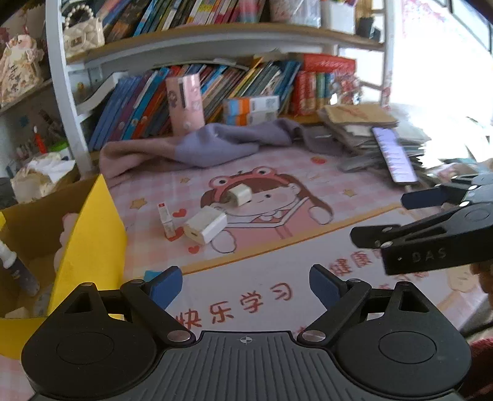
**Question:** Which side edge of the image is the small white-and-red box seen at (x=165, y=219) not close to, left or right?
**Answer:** right

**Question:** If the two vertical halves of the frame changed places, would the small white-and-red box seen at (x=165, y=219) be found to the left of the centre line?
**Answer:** no

